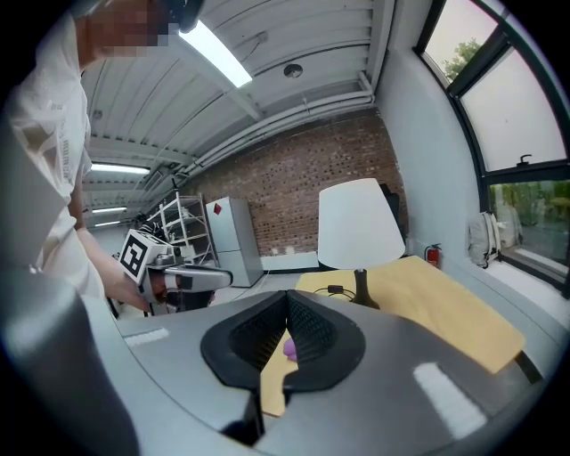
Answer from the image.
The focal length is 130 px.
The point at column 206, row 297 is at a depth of 0.2 m.
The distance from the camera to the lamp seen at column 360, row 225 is 0.2 m.
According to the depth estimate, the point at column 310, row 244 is 2.2 m from the camera.
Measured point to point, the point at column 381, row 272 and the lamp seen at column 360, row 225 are 0.4 m apart.
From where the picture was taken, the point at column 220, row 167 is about 2.6 m away.
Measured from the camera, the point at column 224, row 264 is 2.1 m away.
